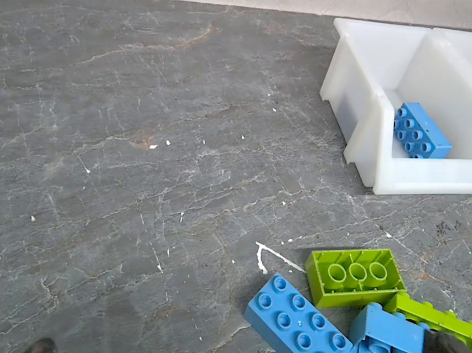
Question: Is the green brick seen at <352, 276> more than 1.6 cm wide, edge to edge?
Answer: yes

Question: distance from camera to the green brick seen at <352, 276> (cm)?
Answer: 26.4 cm

